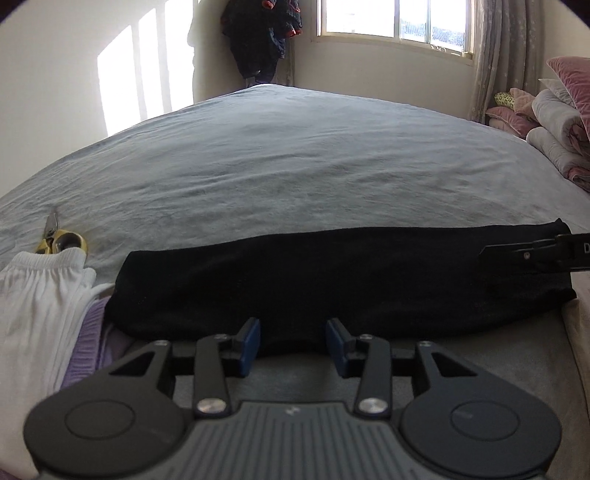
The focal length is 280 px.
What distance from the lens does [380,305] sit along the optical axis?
0.613 feet

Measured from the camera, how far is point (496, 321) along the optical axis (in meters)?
0.173

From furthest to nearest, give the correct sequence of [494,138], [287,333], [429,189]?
[494,138] > [429,189] > [287,333]

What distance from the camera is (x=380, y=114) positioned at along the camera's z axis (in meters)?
0.812

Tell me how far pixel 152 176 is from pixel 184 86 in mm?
1678

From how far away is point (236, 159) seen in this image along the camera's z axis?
40.2 centimetres

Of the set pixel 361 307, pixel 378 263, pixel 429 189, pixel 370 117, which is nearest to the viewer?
pixel 361 307

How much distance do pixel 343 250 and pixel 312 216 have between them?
6.6cm

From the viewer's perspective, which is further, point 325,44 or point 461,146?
point 325,44

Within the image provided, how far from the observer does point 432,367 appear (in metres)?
0.073

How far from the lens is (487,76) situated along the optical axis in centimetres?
138.0

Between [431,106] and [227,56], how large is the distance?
5.742ft

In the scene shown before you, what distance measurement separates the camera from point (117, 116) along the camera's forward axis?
1.126m

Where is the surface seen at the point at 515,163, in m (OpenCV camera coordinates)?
(0.700, -0.304, 0.616)

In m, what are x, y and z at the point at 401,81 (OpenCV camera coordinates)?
(0.906, -1.490, 1.810)

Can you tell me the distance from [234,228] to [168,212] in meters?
0.088

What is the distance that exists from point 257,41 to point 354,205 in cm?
205.3

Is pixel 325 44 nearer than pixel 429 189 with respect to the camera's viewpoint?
No

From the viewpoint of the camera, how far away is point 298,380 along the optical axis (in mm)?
148

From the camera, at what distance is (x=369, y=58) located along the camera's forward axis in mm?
1785

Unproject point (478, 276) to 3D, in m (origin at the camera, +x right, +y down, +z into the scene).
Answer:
(0.173, 0.015, 0.214)

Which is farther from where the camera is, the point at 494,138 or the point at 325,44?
the point at 325,44

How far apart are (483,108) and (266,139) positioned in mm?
2123
